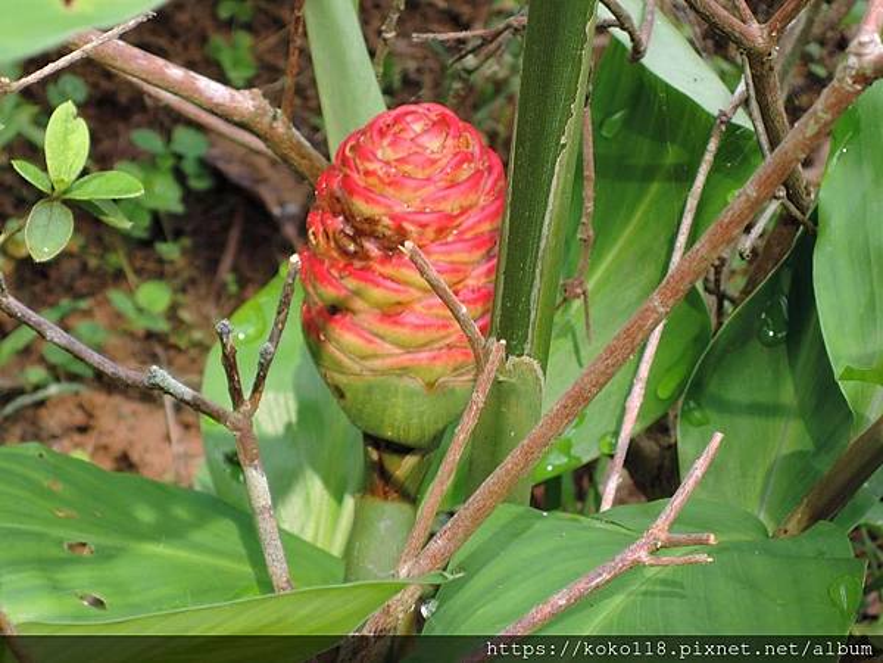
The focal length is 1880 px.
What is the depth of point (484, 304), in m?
0.548
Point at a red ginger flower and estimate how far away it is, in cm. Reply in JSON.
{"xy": [383, 286], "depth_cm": 52.9}
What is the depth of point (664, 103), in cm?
67.7
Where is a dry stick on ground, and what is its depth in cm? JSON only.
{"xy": [658, 332], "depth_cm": 64.8}
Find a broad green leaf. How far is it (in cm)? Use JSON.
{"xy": [640, 224], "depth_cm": 68.7}
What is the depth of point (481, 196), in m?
0.537
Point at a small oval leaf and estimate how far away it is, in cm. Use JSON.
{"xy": [65, 145], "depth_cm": 54.5}
